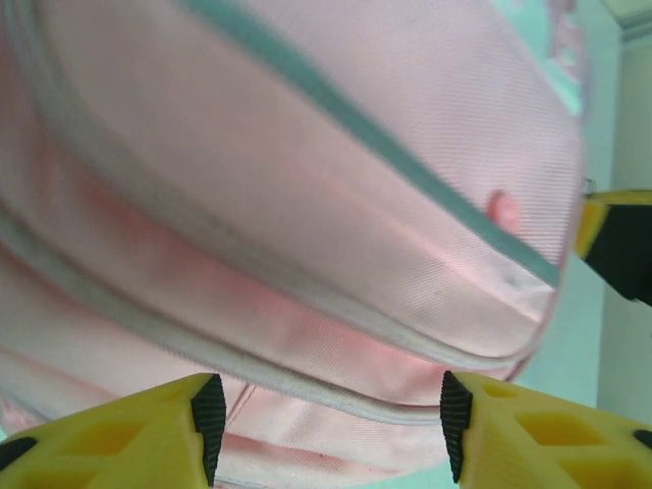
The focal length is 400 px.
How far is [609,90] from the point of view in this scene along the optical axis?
62.9cm

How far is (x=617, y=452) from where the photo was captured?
0.191 feet

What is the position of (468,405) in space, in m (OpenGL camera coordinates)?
(0.028, -0.032, -0.077)

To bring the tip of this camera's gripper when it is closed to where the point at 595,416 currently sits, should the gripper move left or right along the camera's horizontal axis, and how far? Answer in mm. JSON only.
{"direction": "right", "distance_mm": 45}

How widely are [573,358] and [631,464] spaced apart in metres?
0.607

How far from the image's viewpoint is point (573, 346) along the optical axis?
22.16 inches

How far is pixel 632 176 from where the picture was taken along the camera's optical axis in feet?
2.153

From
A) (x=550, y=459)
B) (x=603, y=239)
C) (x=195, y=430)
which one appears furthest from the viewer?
(x=603, y=239)

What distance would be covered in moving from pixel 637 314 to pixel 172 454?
2.574ft

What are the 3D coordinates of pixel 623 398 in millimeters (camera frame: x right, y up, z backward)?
(487, -254, -649)

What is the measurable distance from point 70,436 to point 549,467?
0.073 metres

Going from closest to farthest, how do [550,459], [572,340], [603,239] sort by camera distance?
[550,459] < [603,239] < [572,340]

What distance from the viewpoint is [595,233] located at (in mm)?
235

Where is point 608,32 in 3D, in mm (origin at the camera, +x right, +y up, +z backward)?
(441, 331, -620)

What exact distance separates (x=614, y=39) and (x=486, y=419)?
0.800 meters

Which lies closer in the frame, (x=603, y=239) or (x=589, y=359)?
(x=603, y=239)

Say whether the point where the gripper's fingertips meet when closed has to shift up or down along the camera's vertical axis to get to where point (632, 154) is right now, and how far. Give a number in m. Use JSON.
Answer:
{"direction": "up", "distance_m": 0.184}

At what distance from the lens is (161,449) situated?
0.206 ft

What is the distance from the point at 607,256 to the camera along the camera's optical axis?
232mm

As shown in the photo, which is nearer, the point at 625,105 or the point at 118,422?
the point at 118,422

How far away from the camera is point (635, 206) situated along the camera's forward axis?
8.65 inches

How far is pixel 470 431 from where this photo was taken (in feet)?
0.253

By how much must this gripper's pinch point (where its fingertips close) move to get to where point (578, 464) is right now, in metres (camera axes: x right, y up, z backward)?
(0.035, 0.003, 0.036)

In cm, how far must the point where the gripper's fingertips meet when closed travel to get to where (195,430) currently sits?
3.2

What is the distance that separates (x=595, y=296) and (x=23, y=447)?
71.6 cm

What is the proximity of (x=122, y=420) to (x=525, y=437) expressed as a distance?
0.069m
